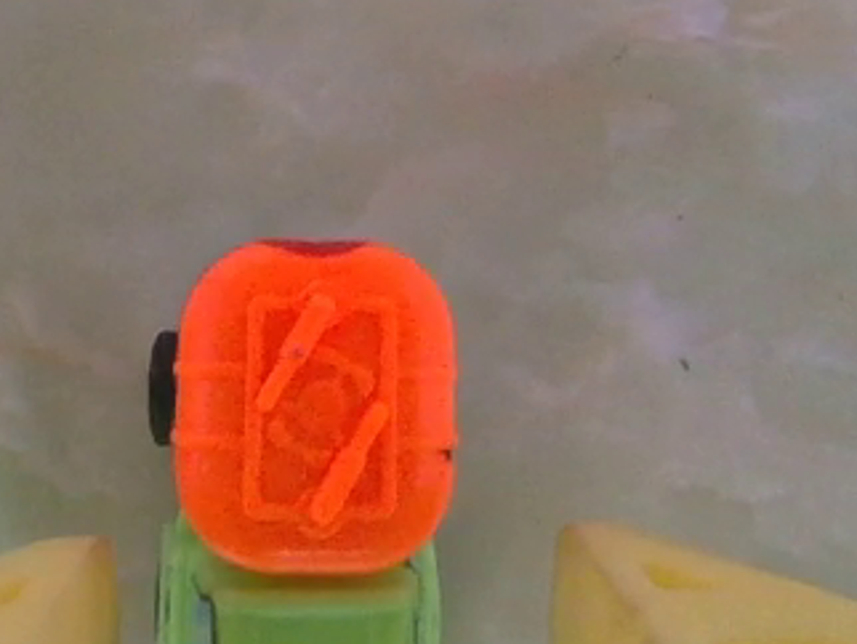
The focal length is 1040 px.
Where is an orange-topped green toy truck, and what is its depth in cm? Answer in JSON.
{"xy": [304, 373], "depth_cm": 8.9}
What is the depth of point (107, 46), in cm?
13.2
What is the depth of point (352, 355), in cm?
9.0
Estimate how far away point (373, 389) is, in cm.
9.0
